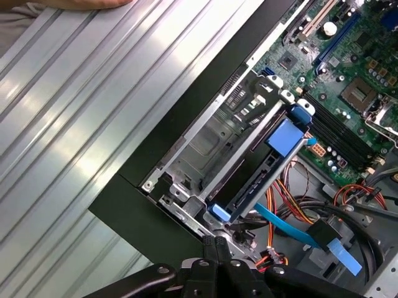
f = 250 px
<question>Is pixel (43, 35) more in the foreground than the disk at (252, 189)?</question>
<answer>nope</answer>
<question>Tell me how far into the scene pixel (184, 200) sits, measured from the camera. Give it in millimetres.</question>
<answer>about 201 millimetres</answer>
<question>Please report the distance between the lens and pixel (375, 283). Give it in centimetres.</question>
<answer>about 20.2 centimetres</answer>
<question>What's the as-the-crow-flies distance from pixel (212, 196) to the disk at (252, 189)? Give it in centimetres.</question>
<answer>about 3.4 centimetres</answer>
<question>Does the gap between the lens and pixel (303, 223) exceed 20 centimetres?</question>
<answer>yep</answer>
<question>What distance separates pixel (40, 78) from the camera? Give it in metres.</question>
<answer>about 0.353 metres</answer>
